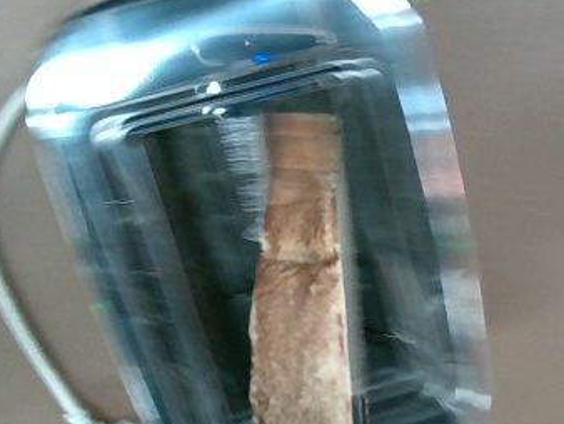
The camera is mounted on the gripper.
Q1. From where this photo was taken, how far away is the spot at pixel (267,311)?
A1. It's about 13.2 cm away.

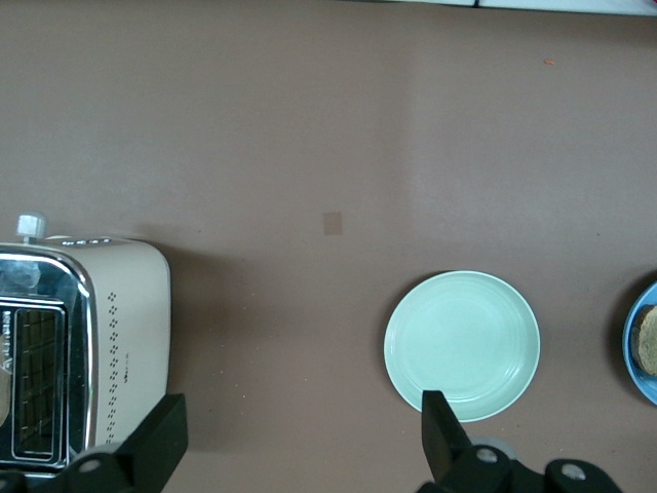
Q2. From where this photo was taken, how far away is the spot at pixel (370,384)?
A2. It's about 53.6 cm away.

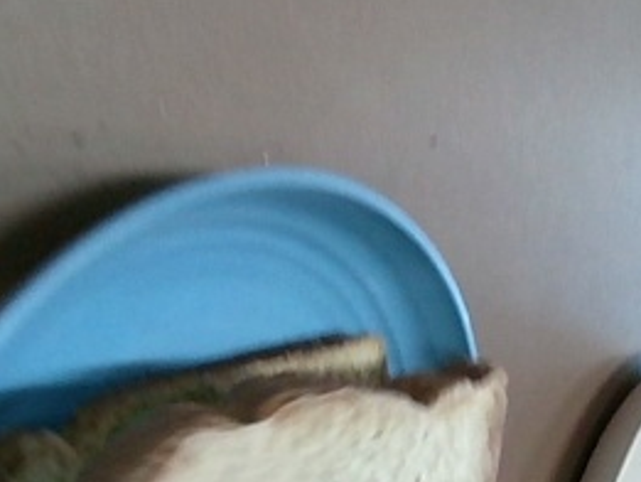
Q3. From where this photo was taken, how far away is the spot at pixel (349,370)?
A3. It's about 26.4 cm away.

